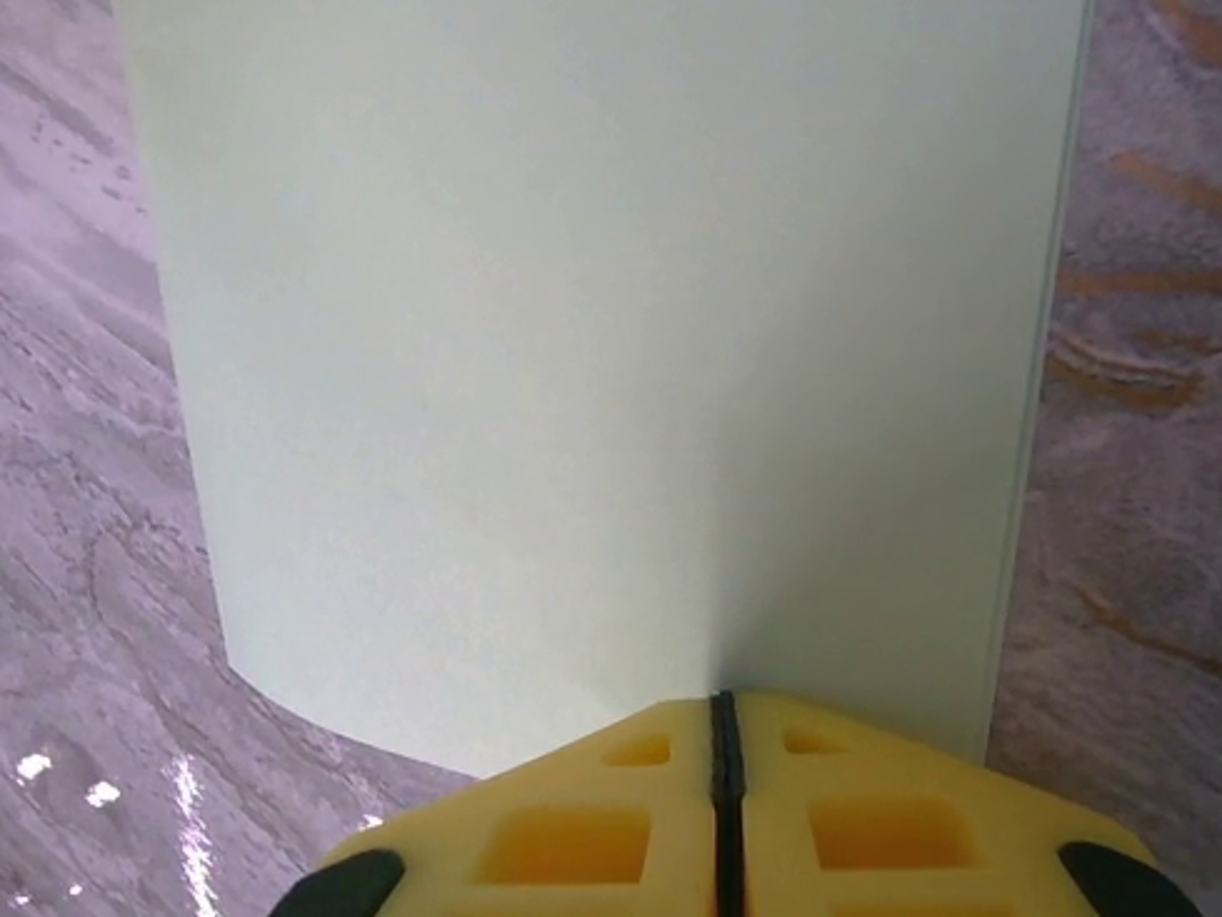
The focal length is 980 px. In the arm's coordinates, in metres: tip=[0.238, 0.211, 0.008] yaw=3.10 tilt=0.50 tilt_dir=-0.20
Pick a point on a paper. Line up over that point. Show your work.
Paper: pixel (620, 223)
Where the gripper would land: (737, 738)
Gap right in the image ≈ -0.009 m
Gap up in the image ≈ 0.050 m
Image right, in the arm's axes = (cos(yaw), sin(yaw)) = (cos(3.10), sin(3.10)) = (-0.999, 0.042)
Image up, in the arm's axes = (-sin(yaw), cos(yaw)) = (-0.042, -0.999)
Move = gap right × image right + gap up × image up = -0.009 × (-0.999, 0.042) + 0.050 × (-0.042, -0.999) = (0.007, -0.050) m
Target = tip + move = (0.238, 0.211) + (0.007, -0.050) = (0.245, 0.161) m
Distance to move = √(0.007² + (-0.050)²) = 0.050 m
Lined up before the move (within 0.02 m)? 0.050 ≥ 0.02, so no
